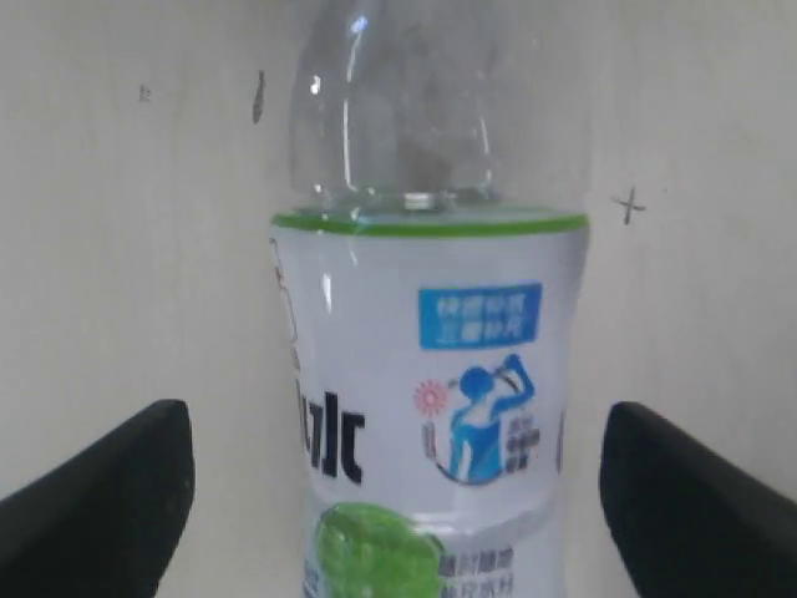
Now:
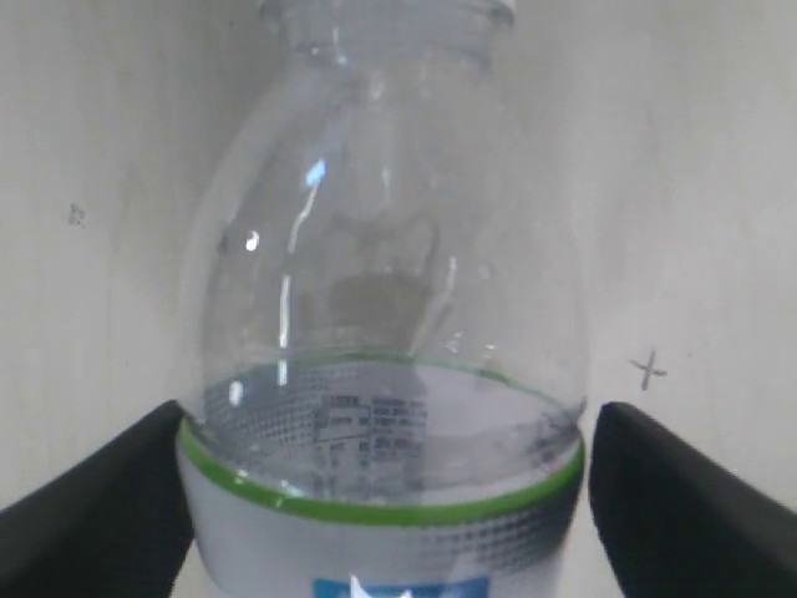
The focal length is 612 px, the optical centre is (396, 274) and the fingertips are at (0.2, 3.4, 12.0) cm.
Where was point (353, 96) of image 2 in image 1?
out of view
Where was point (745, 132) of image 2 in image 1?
out of view
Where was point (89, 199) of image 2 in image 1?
[154, 81]
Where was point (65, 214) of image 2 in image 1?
[135, 94]
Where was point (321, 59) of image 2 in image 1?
out of view
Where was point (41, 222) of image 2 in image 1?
[117, 101]
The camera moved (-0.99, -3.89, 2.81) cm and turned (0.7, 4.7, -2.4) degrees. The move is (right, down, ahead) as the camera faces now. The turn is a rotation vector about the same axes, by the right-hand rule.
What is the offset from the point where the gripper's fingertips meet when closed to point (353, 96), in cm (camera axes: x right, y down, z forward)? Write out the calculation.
Same point in image 1: out of view, so can't triangulate
Estimated depth: about 14.6 cm
Right of the camera = (x - centre x) * depth / focal length = (353 - 396) * 14.6 / 612 = -1.0 cm
Down from the camera = (y - centre y) * depth / focal length = (96 - 274) * 14.6 / 612 = -4.2 cm
From the fingertips = (right, down, depth) - fingertips = (-1.0, -4.2, 14.6) - (0.2, 3.4, 12.0) = (-1.2, -7.6, 2.6) cm
Between the fingers? no
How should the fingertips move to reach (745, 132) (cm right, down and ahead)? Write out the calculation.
Same point in image 1: out of view, so can't triangulate
Estimated depth: about 14.6 cm
Right of the camera: about 8.2 cm
Down from the camera: about -3.3 cm
From the fingertips = (right, down, depth) - fingertips = (8.2, -3.3, 14.6) - (0.2, 3.4, 12.0) = (8.0, -6.7, 2.6) cm
Between the fingers? no
